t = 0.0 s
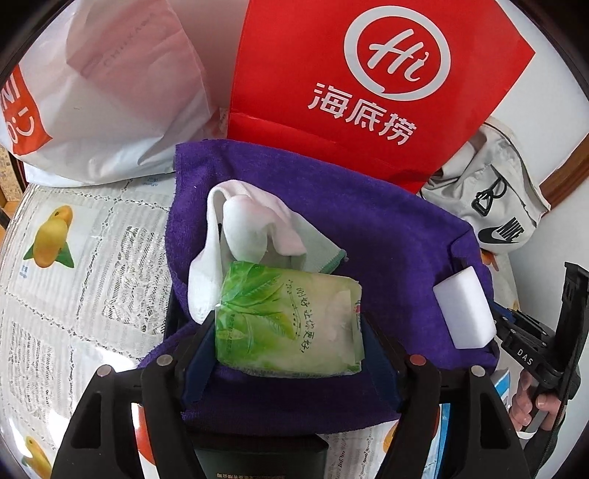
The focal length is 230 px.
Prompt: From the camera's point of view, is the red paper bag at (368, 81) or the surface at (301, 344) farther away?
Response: The red paper bag at (368, 81)

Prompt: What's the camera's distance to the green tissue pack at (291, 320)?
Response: Approximately 10.0 cm

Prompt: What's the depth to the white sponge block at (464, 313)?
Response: Approximately 16.9 cm

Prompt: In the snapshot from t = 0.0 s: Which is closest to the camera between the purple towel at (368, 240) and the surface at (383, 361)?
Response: The surface at (383, 361)

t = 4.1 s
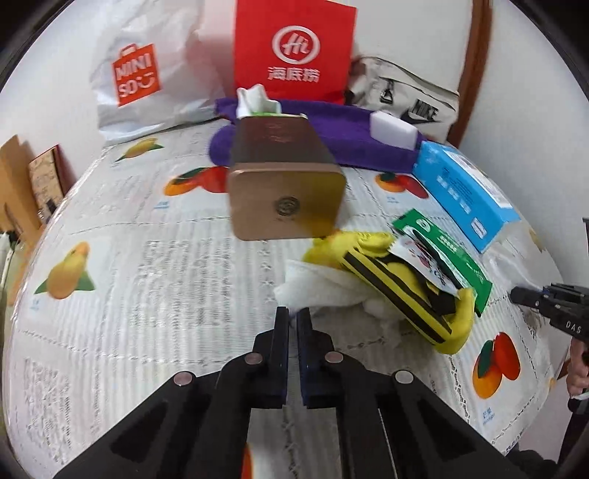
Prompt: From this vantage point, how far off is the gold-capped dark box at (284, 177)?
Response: Approximately 13.8 cm

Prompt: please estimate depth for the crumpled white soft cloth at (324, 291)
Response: Approximately 13.4 cm

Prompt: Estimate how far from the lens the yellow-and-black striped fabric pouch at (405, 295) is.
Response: Approximately 10.7 cm

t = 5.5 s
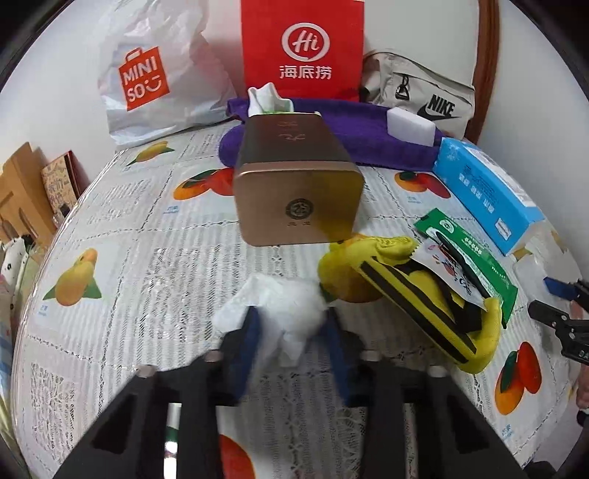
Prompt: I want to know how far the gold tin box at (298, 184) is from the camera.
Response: Approximately 12.9 cm

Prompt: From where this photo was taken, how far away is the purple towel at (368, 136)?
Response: Approximately 22.5 cm

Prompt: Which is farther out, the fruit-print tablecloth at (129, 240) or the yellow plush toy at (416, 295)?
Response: The fruit-print tablecloth

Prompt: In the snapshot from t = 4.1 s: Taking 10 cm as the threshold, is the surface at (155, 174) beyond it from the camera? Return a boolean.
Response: True

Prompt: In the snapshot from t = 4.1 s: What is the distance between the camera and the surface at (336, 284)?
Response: Approximately 13.5 cm

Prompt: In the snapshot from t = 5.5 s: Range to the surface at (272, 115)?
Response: Approximately 18.7 cm

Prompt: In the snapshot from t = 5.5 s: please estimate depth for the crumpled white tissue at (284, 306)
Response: Approximately 11.7 cm

